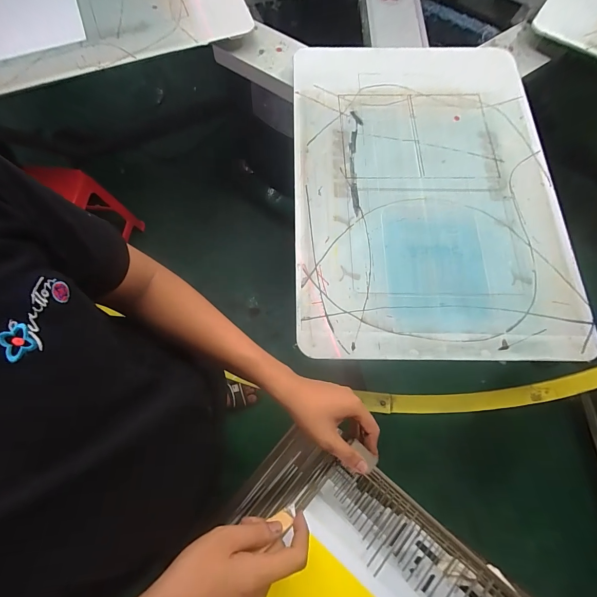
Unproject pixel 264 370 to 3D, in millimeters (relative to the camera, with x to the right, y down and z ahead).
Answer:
(-45, 90, 397)

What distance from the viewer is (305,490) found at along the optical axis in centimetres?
40.3

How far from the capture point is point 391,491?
0.409 meters

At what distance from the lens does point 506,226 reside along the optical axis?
29.37 inches

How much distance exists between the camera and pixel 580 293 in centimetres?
70.0

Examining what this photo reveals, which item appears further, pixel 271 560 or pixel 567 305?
pixel 567 305

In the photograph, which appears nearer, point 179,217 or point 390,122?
point 390,122

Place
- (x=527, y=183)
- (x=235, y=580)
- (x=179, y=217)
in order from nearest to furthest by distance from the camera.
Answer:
(x=235, y=580)
(x=527, y=183)
(x=179, y=217)

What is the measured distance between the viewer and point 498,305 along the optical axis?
68.3cm

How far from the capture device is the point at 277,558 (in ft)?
0.977

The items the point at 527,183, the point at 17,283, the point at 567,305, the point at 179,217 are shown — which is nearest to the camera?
the point at 17,283

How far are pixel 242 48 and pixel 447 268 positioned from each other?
0.866 metres

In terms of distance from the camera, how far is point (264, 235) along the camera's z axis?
72.89 inches

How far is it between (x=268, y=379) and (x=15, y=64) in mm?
1106

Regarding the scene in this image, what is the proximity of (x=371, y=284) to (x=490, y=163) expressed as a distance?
45.0cm

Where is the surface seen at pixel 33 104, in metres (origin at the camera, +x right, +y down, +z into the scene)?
(-1.204, -0.879, 1.332)

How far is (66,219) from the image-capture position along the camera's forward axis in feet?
0.829

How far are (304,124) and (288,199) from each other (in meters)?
0.976

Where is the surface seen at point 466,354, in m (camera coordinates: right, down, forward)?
(0.327, 0.109, 0.645)

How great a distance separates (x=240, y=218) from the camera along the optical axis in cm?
185.1

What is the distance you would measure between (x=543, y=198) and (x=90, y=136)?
1.875m

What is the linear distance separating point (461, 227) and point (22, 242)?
2.542 feet

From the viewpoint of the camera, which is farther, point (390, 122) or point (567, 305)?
point (390, 122)
